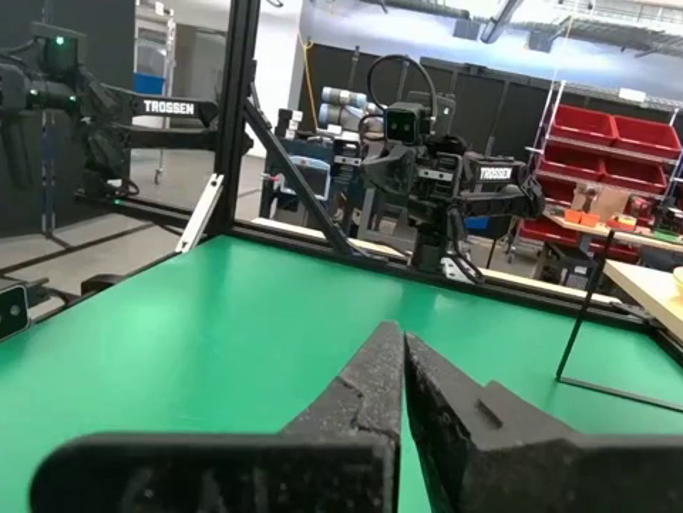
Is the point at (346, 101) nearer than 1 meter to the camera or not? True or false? False
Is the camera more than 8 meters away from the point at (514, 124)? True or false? False
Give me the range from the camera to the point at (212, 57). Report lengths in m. The z-distance from the camera to the point at (212, 57) is 4.925 meters.
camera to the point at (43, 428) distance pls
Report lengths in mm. In this image, the depth of the point at (43, 428) is roughly 304 millimeters.
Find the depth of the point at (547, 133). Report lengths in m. Looking through the camera, the point at (547, 133) is about 3.616 meters away.
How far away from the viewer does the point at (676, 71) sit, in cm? From the viewpoint of this photo, the point at (676, 71) is 423.5 centimeters away.
